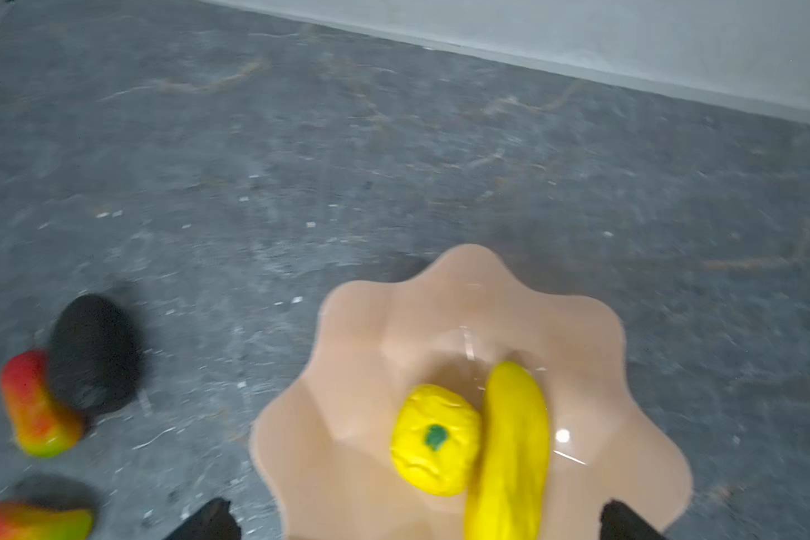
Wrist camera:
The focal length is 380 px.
1. If detections are sorted by top-left-origin y in descending order, which comes first, the stubby yellow fruit at <439, 422> or the straddled mango-like fruit at <5, 536>?
a: the straddled mango-like fruit
b: the stubby yellow fruit
a
2. If a hand at the photo's centre retreats from the straddled mango-like fruit at <5, 536>, does it go left or right?
a: right
b: left
a
3. Moving from the straddled mango-like fruit at <5, 536> to the stubby yellow fruit at <439, 422>, does the horizontal pixel coordinate increase?
a: no
b: yes
b
4. Plotting raw top-origin pixel (x, y) centers on a standard y-up chart, which point sits nearer the chart's bottom, the stubby yellow fruit at <439, 422> or the long yellow fruit at <502, 513>?
a: the long yellow fruit
b: the stubby yellow fruit
b
